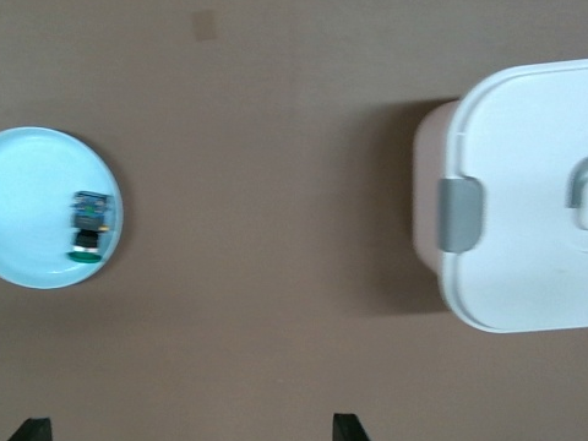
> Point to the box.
(x=528, y=191)
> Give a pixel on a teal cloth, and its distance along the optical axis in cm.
can't see any teal cloth
